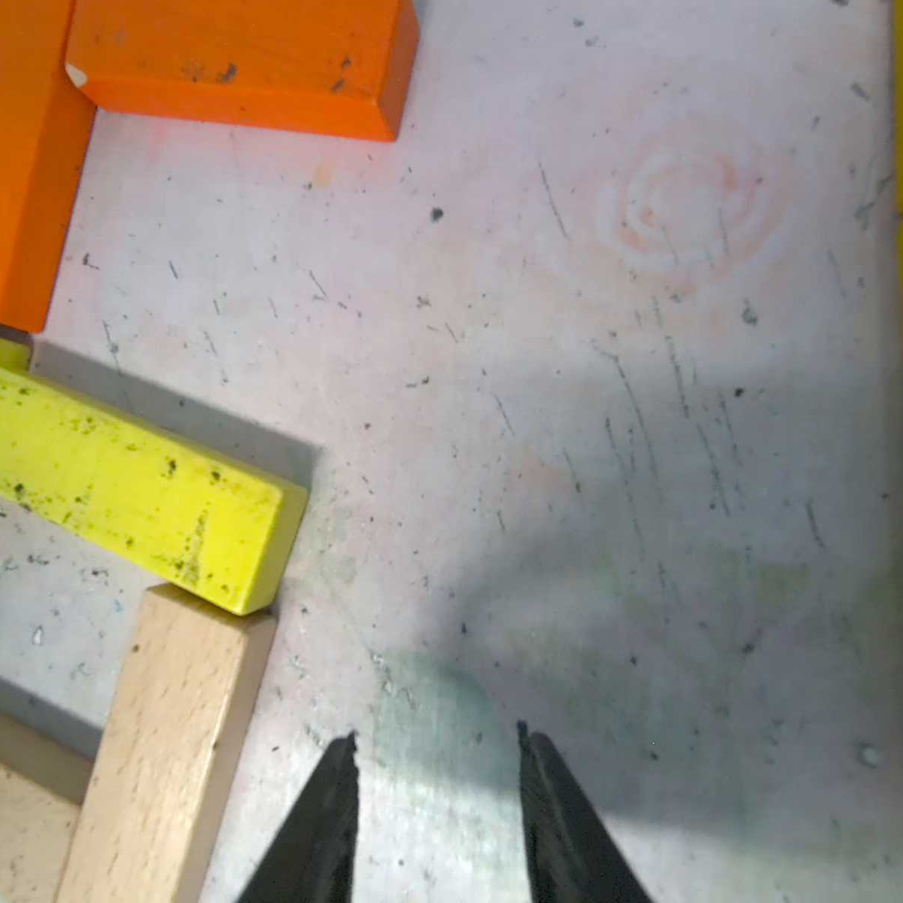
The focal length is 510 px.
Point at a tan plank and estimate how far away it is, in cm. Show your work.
Position in the image: (196, 656)
Opposite edges: (102, 740), (233, 777)
Span in the image = √((233 − 102)² + (777 − 740)²) = 136 px
True span ≈ 3.4 cm
Distance from the camera = focal length × true span ÷ span in the image = 510 × 3.4 ÷ 136 = 12.8 cm
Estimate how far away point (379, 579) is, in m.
0.125
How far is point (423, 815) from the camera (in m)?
0.120
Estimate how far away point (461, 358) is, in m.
0.122
